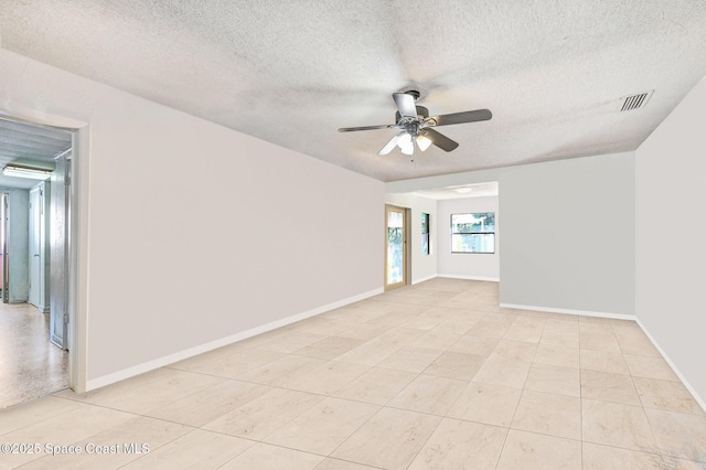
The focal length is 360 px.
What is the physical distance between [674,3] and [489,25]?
0.91 m

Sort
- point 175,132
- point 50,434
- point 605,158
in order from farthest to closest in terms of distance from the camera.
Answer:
point 605,158 → point 175,132 → point 50,434

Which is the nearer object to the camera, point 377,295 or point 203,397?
point 203,397

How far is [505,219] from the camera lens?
6188 millimetres

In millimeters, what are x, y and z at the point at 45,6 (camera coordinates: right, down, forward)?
(-1617, -1205, 1891)

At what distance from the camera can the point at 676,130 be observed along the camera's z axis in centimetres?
332

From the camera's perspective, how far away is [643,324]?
4.70 metres

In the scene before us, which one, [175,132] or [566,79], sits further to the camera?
[175,132]

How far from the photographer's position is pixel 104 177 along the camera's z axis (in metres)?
2.95

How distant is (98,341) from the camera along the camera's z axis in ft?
9.60

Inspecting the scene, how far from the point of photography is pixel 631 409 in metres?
2.57

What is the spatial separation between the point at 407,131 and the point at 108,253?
2.75 m

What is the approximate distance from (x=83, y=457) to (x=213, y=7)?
2.60 meters

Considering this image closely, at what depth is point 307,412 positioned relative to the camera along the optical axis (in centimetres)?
256

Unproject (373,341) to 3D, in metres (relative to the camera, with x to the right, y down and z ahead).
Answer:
(0.24, 1.27, 4.27)

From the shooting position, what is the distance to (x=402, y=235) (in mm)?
8789

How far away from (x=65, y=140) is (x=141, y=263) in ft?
6.55

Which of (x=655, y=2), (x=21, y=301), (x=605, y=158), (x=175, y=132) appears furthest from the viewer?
(x=21, y=301)

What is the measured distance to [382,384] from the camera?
3031mm

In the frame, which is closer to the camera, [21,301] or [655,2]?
[655,2]

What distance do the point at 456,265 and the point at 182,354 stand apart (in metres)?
8.31

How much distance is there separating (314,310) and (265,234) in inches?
64.5

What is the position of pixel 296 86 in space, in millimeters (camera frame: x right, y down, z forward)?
(-463, -1209, 2926)
